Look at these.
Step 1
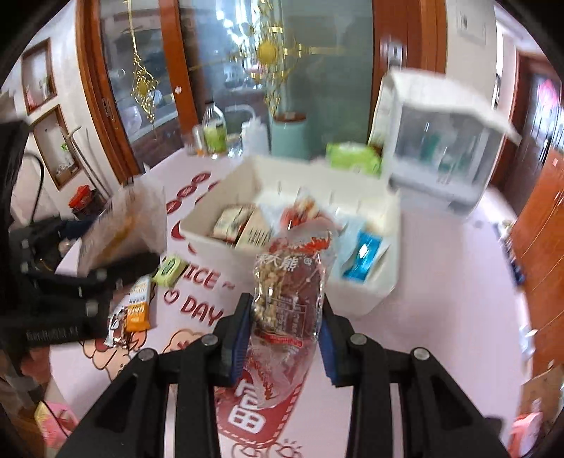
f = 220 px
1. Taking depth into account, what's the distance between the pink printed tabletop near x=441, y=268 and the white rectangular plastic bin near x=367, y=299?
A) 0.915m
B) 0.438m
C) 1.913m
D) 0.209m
D
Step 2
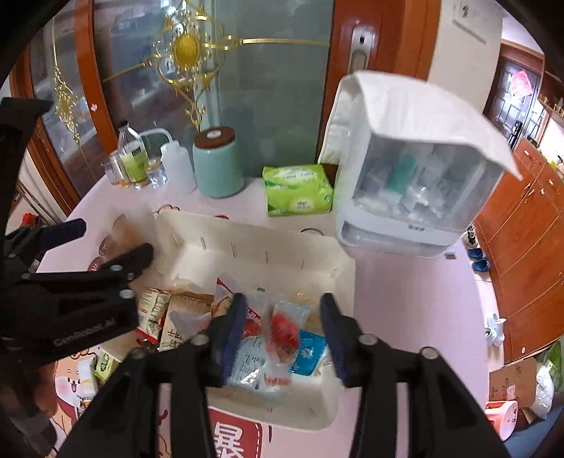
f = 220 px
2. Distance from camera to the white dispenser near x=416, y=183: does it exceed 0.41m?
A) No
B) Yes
A
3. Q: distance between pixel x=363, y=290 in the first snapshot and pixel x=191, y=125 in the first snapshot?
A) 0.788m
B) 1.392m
A
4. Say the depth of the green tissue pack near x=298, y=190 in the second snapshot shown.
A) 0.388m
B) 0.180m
A
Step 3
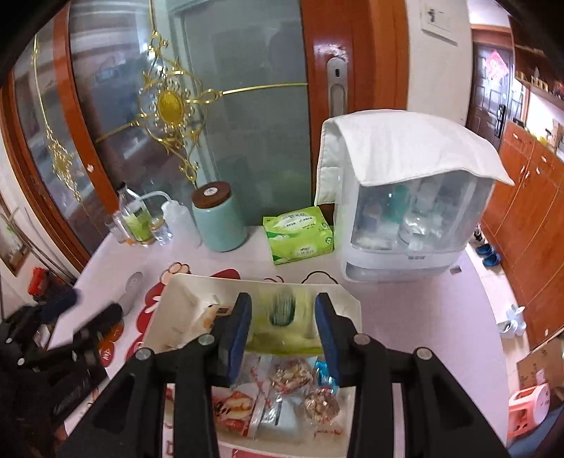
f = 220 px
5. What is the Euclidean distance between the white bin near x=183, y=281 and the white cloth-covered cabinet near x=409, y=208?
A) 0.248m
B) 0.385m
B
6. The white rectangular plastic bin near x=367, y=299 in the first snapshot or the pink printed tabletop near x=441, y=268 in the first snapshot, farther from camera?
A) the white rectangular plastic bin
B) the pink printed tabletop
B
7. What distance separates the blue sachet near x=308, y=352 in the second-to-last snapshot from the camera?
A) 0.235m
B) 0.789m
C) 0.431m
A
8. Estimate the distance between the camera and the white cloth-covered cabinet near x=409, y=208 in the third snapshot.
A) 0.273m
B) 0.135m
A
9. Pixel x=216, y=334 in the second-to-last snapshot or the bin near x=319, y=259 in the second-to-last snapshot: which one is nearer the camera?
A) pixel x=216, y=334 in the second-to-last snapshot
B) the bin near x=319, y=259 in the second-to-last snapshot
A
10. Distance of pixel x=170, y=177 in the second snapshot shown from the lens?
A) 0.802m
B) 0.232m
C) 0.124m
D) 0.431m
D
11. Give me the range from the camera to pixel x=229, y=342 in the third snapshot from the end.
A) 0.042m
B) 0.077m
B
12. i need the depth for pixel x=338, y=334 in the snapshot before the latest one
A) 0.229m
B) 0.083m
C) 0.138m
B
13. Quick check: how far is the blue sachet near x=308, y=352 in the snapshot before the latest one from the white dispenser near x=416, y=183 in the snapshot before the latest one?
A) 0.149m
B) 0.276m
B
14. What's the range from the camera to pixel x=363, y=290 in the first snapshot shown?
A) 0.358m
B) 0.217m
B
